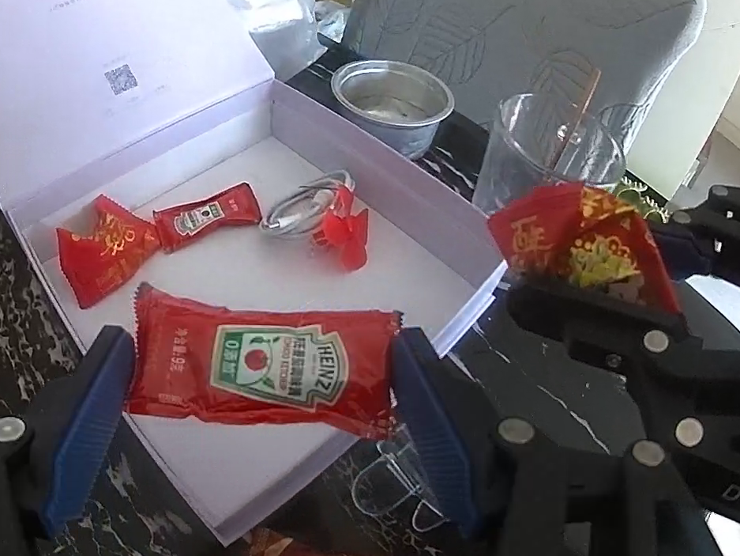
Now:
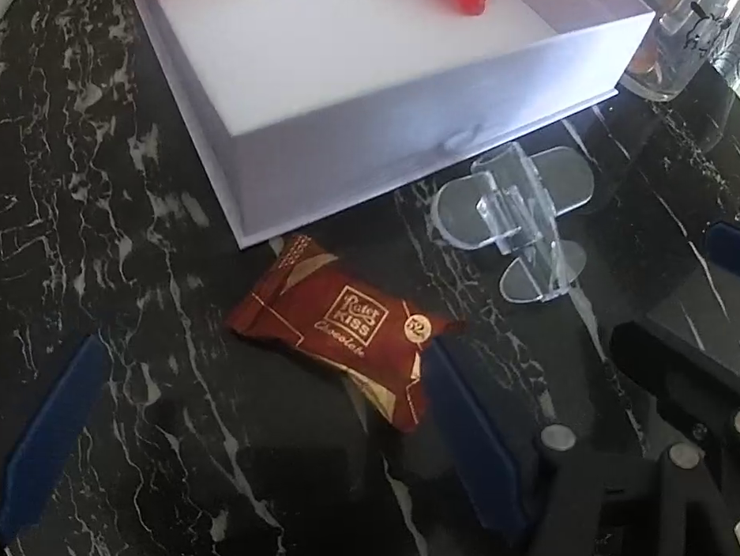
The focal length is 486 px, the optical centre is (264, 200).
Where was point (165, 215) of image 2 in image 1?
[158, 530]
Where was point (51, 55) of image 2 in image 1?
[7, 384]
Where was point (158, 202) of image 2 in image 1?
[149, 521]
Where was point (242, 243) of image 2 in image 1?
[223, 542]
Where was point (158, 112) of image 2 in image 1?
[121, 441]
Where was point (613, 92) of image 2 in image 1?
[490, 301]
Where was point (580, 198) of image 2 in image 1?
hidden
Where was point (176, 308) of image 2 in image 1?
out of view
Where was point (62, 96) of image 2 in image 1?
hidden
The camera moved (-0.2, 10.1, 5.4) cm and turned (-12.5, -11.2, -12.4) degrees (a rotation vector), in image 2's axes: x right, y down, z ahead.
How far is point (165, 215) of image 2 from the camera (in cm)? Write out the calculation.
Match in image 1: (158, 530)
Lens distortion: too large to triangulate
Estimated depth: about 18.3 cm
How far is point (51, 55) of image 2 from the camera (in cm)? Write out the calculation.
Match in image 1: (7, 384)
Lens distortion: too large to triangulate
Estimated depth: about 23.9 cm
